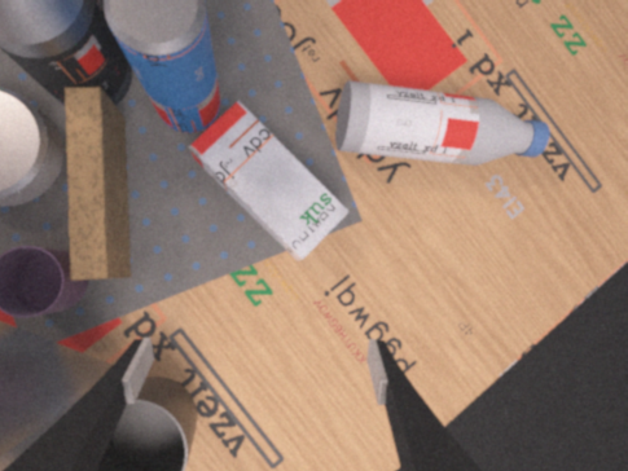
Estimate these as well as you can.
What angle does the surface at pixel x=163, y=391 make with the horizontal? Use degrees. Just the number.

88

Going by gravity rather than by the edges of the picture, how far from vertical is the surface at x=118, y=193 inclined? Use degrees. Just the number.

0

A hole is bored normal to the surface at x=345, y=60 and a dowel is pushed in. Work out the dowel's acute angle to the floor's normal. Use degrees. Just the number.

0

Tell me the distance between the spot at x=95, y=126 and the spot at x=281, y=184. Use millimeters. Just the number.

136

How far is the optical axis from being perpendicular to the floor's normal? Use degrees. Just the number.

79

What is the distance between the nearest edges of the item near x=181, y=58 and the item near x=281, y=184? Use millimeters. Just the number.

10

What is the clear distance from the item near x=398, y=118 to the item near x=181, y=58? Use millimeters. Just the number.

100

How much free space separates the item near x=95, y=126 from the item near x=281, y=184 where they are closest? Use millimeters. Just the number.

55

